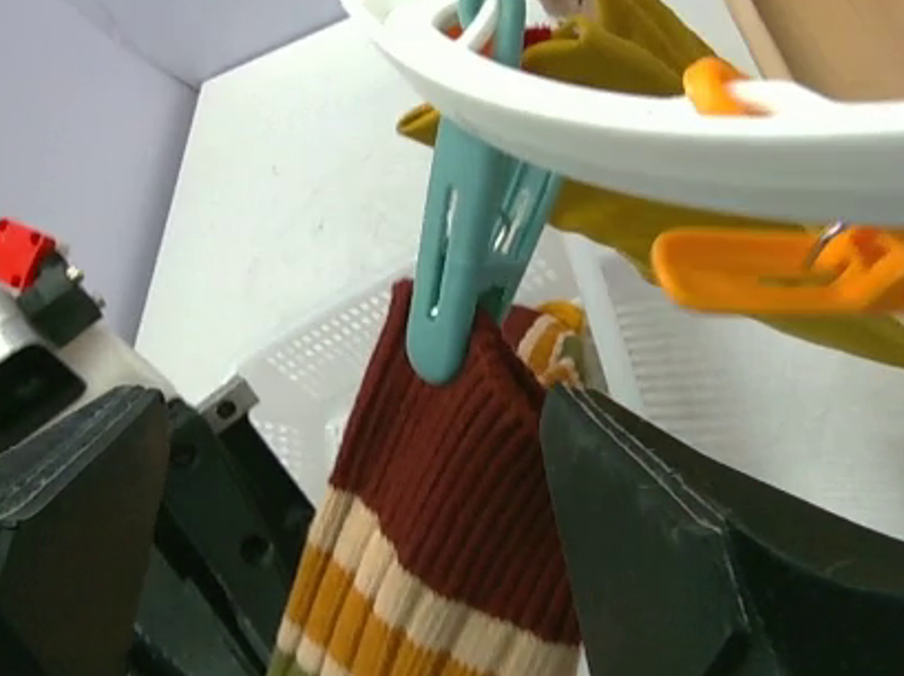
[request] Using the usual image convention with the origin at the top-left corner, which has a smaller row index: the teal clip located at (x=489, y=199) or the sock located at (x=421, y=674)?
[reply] the teal clip
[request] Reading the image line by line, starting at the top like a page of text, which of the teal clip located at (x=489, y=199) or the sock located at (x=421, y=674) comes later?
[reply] the sock
